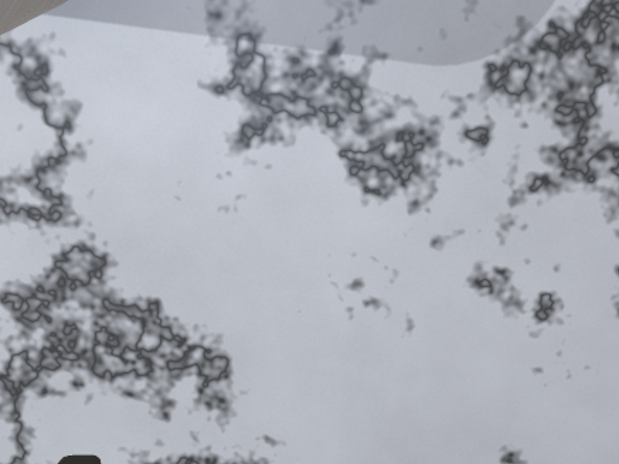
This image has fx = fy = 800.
Operator: Camera distance of point (414, 229)? Answer in m. Reply in plain English.
Robot: Maybe 0.274 m.
Operator: Camera-to-point (234, 344) range? Answer in m. Reply in plain English.
Robot: Looks like 0.287 m.
Operator: Depth estimate for point (540, 6), please. Answer in m. Reply in plain English.
Robot: Around 0.251 m.
Operator: How far into the scene is point (570, 300), counting from the camera? Answer in m. Reply in plain English.
Robot: I'd estimate 0.282 m.
Operator: Could you estimate how far point (194, 145) is from the camera? Answer in m. Reply in plain English.
Robot: The camera is 0.264 m from point (194, 145).
Operator: What's the camera depth reading for point (308, 350)? Answer in m. Reply in plain English.
Robot: 0.288 m, roughly.
Operator: Find the distance between point (410, 135) and the camera. Answer in m. Reply in plain English.
Robot: Approximately 0.264 m.
